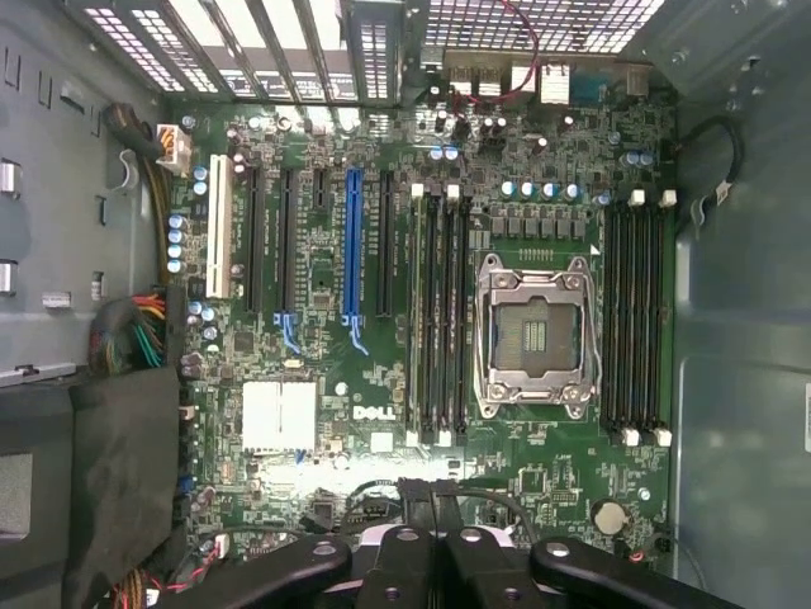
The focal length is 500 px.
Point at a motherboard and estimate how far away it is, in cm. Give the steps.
Location: (428, 288)
Edge pixels: (188, 325), (670, 325)
Span in pixels = 670 - 188 = 482 px
Actual span: about 30.8 cm
Distance from the camera = focal length * actual span / span in pixels = 500 * 30.8 / 482 = 32.0 cm
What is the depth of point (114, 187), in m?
0.265
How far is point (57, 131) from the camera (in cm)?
22.0
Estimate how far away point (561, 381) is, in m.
0.316
